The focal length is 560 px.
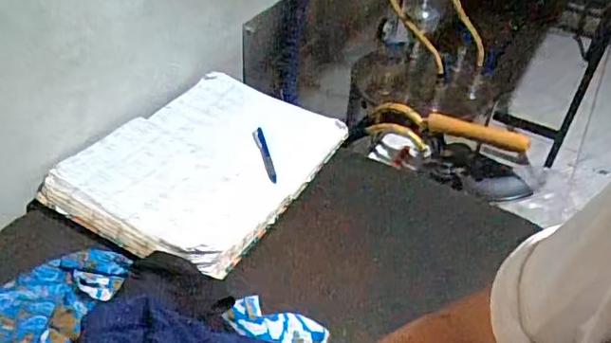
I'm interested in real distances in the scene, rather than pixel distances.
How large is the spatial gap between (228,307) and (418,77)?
1143 millimetres

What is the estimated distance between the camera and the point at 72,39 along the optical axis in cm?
80.2

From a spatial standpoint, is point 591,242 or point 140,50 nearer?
point 591,242

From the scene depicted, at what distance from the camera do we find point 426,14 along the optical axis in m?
1.47

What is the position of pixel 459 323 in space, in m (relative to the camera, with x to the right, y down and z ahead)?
(0.111, 0.110, 0.401)

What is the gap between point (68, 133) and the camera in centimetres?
85.1

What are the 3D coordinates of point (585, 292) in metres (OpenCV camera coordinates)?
(0.147, 0.063, 0.292)

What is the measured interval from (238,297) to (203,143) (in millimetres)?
319

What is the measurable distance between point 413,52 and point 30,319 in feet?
4.01

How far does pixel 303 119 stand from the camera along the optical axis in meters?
1.02

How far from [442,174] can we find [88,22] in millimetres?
617

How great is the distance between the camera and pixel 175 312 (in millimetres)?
638

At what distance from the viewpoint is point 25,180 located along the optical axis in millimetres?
816

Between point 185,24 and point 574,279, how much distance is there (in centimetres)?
91.0

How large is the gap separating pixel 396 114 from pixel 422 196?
18.8 cm

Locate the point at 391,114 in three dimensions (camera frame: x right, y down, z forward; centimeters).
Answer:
(15.9, -10.6, 103.1)

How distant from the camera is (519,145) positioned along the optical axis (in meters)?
0.87

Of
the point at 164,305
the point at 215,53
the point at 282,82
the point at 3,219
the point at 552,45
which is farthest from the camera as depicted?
the point at 552,45

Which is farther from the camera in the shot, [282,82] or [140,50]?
[282,82]

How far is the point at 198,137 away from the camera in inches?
37.13

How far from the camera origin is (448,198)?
36.23 inches

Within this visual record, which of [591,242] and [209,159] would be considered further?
[209,159]

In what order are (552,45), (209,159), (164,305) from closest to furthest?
(164,305) < (209,159) < (552,45)
